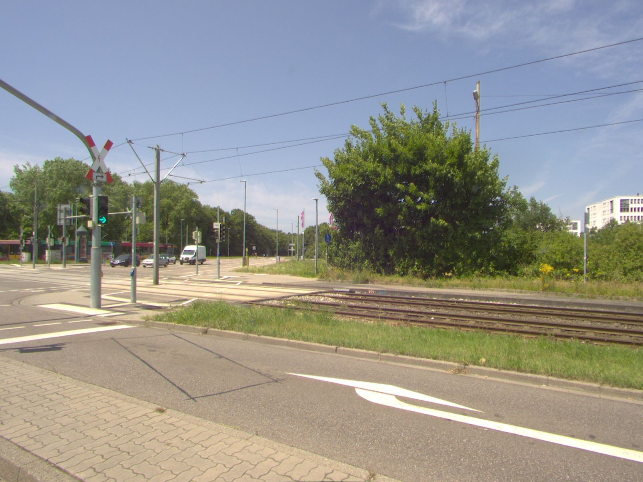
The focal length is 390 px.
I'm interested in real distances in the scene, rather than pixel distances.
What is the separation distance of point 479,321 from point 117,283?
63.0 feet

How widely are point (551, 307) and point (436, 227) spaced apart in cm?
1028

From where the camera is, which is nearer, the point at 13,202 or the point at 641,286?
the point at 641,286

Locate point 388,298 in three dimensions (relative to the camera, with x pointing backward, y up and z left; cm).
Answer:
(-1610, -225, -276)

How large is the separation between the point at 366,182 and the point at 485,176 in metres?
6.83

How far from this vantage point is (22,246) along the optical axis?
159 ft

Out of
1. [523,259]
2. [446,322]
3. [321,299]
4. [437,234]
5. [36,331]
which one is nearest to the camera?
[36,331]

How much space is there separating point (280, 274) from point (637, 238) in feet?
71.6

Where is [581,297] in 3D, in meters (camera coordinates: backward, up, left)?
(-17.49, -2.42, -11.68)

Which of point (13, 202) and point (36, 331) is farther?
point (13, 202)

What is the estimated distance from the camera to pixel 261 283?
22.1 metres

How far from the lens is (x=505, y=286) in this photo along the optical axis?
19961mm

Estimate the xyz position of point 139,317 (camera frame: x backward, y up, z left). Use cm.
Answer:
(-962, -178, 442)

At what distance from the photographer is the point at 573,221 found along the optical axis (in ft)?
217

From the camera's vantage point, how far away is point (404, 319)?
1041 cm

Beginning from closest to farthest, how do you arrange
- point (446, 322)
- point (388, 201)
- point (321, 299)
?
1. point (446, 322)
2. point (321, 299)
3. point (388, 201)

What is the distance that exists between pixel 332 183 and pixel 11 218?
71222mm

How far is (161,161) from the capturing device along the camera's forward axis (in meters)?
21.6

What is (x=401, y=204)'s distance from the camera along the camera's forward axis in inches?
914

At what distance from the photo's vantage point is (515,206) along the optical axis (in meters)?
21.7

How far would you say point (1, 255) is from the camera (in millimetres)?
58803

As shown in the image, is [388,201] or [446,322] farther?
[388,201]

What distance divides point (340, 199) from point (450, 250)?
806cm
